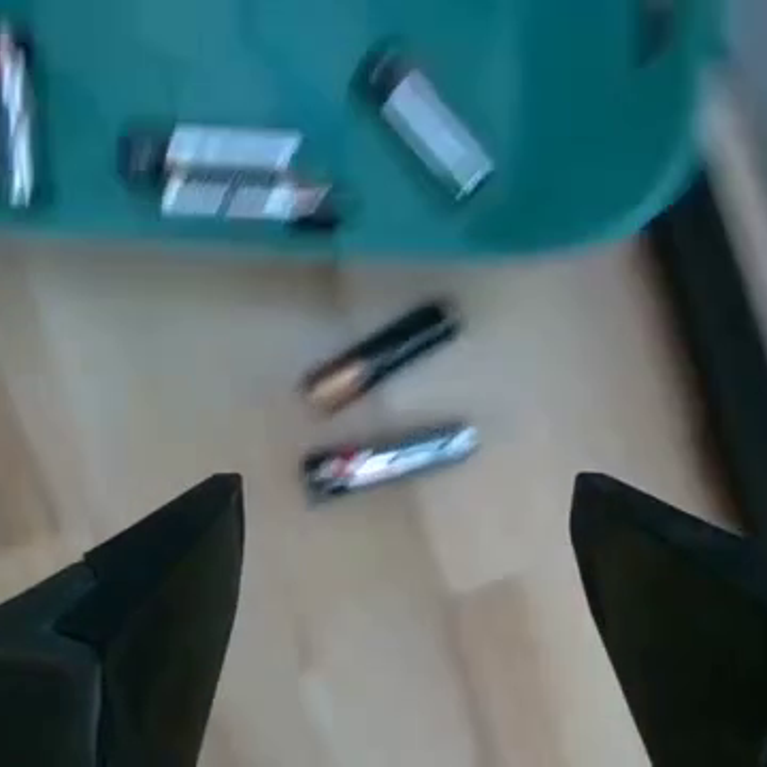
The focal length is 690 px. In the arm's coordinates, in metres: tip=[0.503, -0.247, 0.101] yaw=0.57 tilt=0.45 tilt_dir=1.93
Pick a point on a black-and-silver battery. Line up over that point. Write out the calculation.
Black-and-silver battery: at (354, 467)
Going straight down, the gripper lands at: (348, 474)
Gap right in the image ~ 0.001 m
Gap up in the image ~ 0.002 m
Image right, in the arm's axes = (cos(yaw), sin(yaw)) = (cos(0.57), sin(0.57)) = (0.842, 0.540)
Image up, in the arm's axes = (-sin(yaw), cos(yaw)) = (-0.540, 0.842)
Move = gap right * image right + gap up * image up = 0.001 * (0.842, 0.540) + 0.002 * (-0.540, 0.842) = (0.000, 0.002) m
New position = tip + move = (0.503, -0.247) + (0.000, 0.002) = (0.503, -0.245) m
Length of the move = sqrt(0.000**2 + 0.002**2) = 0.002 m
Lined up before the move (within 0.02 m)? 0.002 < 0.02, so yes
